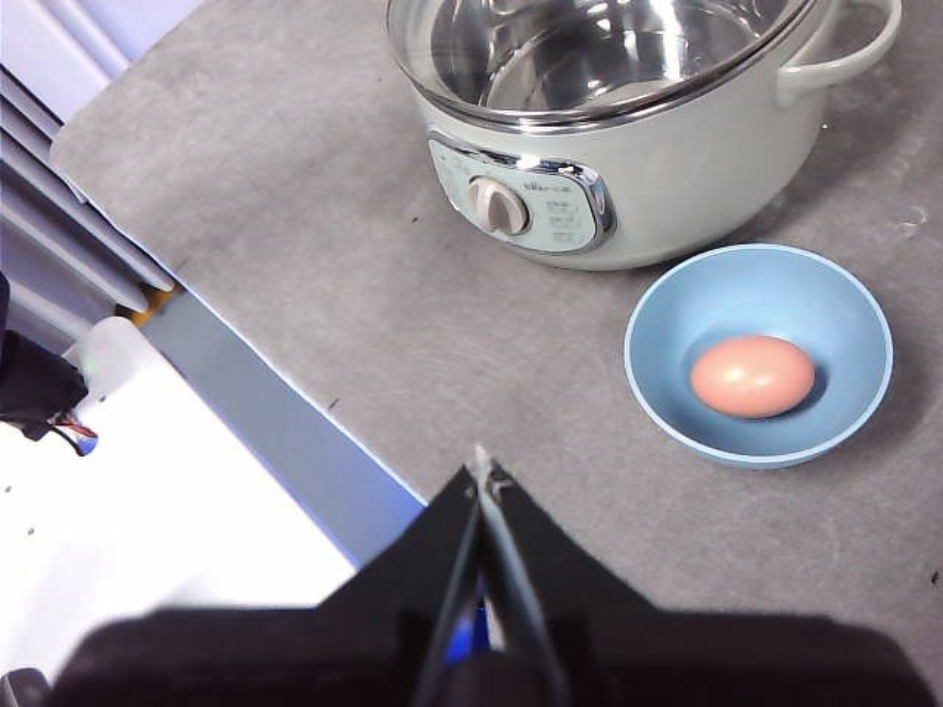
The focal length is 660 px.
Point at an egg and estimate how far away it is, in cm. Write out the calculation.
Pixel: (747, 376)
Edge pixels: (752, 335), (752, 417)
Apparent size = 417 - 335 = 82 px
Real size ≈ 4.3 cm
Depth = focal length * real size / apparent size = 660 * 4.3 / 82 = 34.6 cm
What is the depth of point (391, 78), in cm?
60.1
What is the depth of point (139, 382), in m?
0.518
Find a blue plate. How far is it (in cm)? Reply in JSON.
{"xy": [787, 293], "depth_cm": 35.6}
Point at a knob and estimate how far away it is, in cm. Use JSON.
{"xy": [498, 206], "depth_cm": 36.8}
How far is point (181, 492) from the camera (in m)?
0.456
